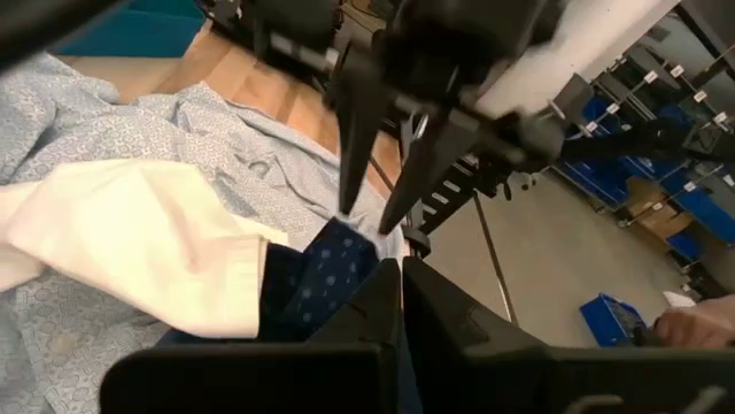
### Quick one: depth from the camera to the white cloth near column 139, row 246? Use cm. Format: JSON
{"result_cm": 20.3}

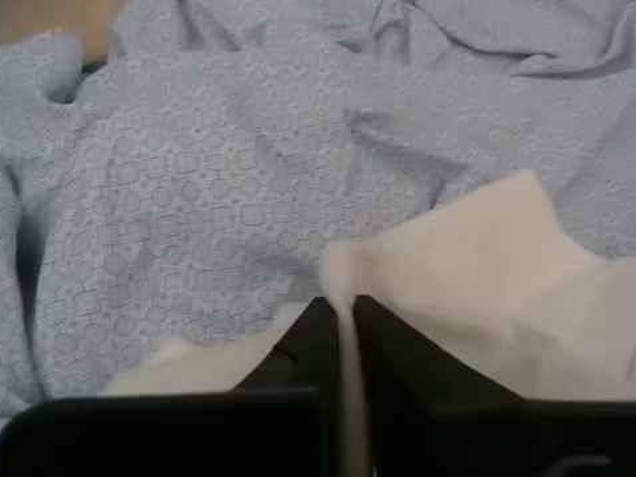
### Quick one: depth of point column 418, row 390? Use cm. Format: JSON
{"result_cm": 6.1}

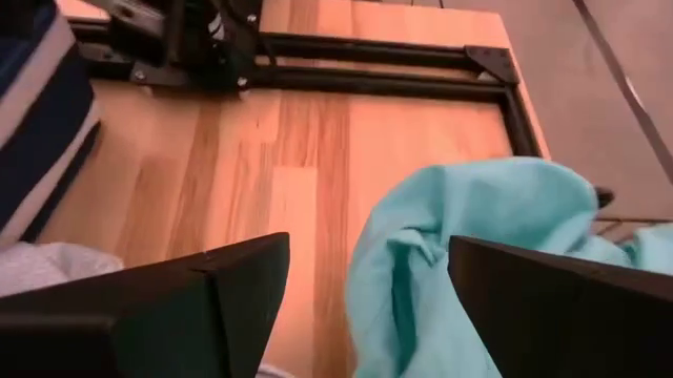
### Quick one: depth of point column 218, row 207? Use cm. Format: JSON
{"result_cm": 32.7}

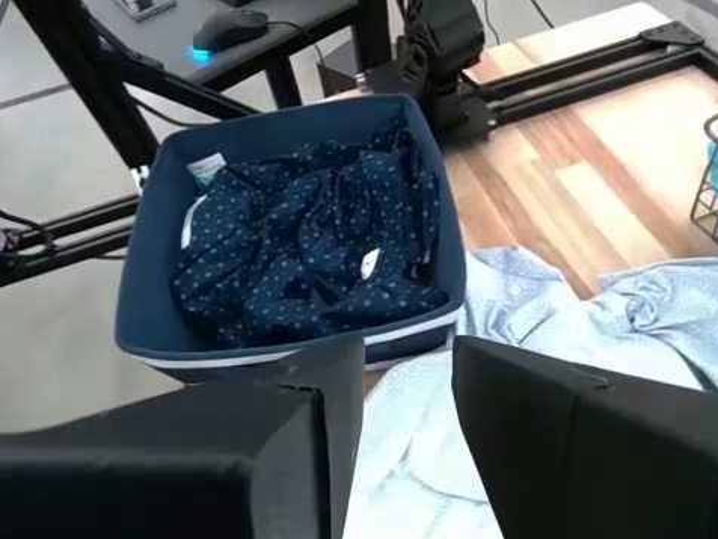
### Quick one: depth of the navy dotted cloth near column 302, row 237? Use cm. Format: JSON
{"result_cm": 48.0}

